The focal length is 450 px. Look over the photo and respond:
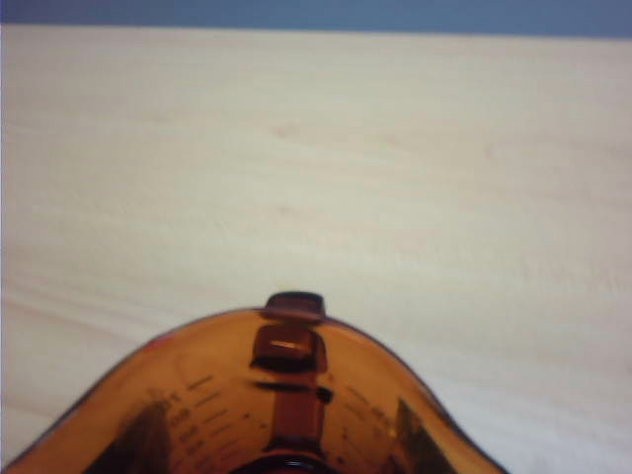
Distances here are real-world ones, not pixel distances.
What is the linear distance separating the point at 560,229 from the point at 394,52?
0.240 meters

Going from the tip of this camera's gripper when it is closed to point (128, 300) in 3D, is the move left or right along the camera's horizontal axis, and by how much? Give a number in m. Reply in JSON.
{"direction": "left", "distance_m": 0.072}

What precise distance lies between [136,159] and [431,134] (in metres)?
0.181

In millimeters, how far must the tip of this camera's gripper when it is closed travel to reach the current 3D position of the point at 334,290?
93

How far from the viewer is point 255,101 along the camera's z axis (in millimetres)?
329

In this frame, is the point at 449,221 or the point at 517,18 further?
the point at 517,18

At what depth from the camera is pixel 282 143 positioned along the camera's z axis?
280 millimetres

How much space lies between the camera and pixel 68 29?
0.504 metres

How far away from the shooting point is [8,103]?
355 mm

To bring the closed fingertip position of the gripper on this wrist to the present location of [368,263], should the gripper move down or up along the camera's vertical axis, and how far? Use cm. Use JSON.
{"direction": "up", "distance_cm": 2.5}

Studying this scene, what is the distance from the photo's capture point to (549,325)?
167mm

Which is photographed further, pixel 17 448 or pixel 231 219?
pixel 231 219

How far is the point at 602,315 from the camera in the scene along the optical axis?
0.554ft

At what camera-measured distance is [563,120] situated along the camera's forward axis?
278 mm

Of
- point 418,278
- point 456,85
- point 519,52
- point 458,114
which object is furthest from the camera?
point 519,52

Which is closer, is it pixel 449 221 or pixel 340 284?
pixel 340 284

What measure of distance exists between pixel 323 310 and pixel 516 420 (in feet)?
0.249

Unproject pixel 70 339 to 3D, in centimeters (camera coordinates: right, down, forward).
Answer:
(-9.8, 4.1, 17.6)

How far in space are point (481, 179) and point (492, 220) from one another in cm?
3.5

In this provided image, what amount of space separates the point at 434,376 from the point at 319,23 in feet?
1.231

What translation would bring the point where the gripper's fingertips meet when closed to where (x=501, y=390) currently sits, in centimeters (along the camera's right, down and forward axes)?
(6.8, 1.4, 5.4)

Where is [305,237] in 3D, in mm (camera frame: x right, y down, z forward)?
(-8, 1, 213)

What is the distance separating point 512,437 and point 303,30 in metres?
0.407

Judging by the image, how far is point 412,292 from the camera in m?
0.183

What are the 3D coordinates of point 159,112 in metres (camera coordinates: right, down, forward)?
(-0.117, -0.089, 0.325)

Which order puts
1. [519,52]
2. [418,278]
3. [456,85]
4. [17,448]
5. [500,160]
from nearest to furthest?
[17,448] < [418,278] < [500,160] < [456,85] < [519,52]

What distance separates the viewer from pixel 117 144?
0.961 ft
